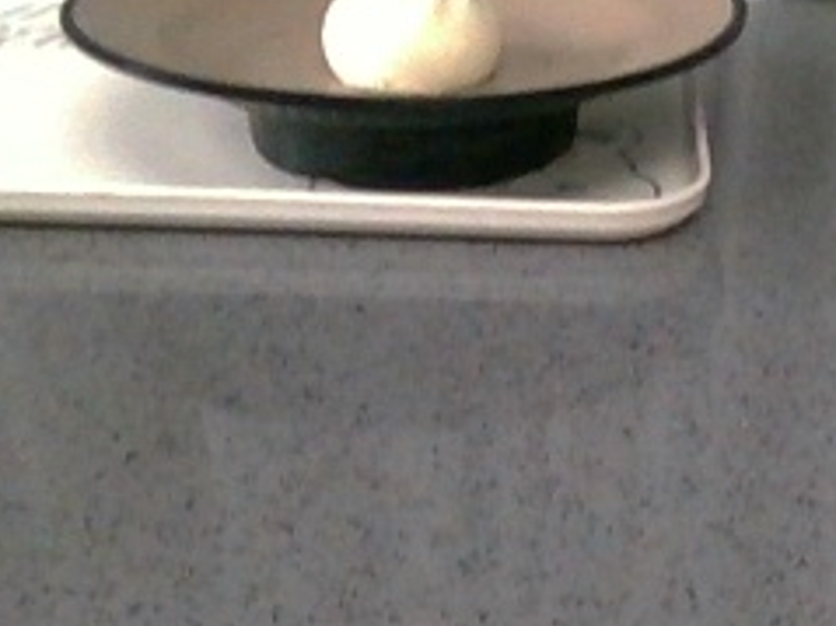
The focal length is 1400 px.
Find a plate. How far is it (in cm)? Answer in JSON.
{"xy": [222, 15], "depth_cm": 50.8}
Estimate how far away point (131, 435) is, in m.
0.326
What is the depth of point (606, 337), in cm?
37.4
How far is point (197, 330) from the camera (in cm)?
37.1
